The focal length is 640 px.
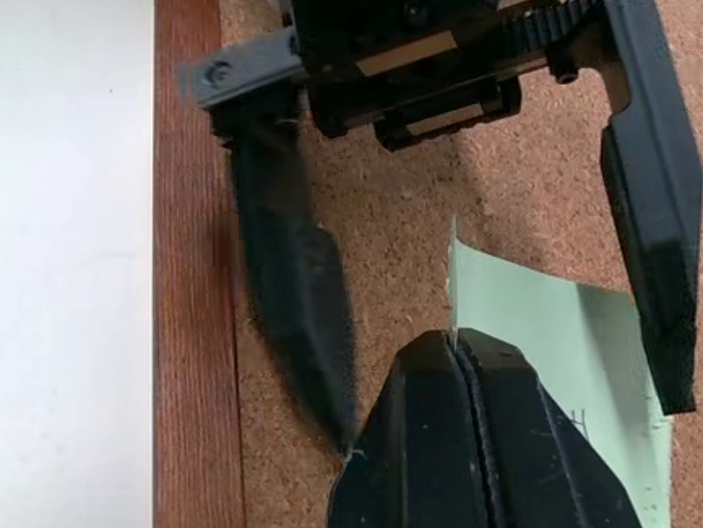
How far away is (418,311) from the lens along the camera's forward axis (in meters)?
0.171

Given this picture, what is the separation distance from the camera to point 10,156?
0.546ft

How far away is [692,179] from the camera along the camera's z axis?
11.9 cm

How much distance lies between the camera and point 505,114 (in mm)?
158

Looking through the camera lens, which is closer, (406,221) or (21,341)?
(21,341)

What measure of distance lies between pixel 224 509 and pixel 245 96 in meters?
0.089

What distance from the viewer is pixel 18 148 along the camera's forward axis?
0.168 m

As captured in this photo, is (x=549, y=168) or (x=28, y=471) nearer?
(x=28, y=471)

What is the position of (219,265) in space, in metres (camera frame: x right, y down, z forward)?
(-0.032, 0.001, 0.157)

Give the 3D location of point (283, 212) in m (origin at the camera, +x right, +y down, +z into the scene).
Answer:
(-0.015, -0.011, 0.144)

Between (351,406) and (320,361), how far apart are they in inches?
0.53

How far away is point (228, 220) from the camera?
164 millimetres

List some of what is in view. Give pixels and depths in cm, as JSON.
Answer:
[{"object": "green note", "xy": [565, 372], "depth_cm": 13.3}]

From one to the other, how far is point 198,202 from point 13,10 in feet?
0.268

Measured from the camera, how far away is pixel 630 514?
0.060 m

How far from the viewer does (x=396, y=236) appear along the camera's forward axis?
0.180 m

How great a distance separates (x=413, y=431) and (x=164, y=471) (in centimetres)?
8.3

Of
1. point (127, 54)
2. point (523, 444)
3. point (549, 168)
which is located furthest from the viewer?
point (549, 168)
